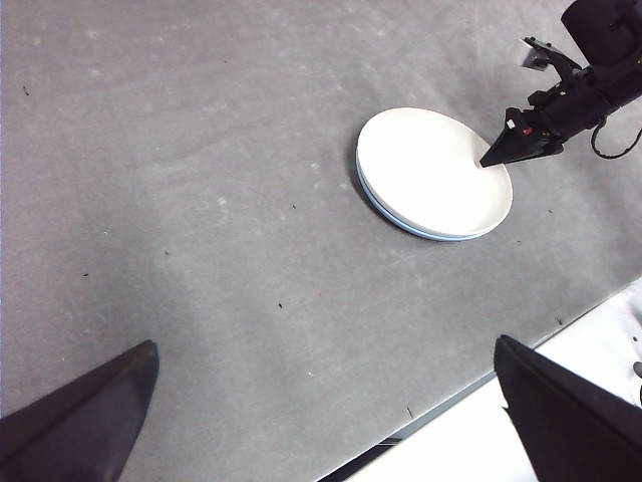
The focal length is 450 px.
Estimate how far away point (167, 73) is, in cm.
56.8
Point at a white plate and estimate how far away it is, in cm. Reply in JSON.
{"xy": [422, 175], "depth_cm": 57.8}
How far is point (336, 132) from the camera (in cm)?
58.8
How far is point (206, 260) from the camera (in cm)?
45.4
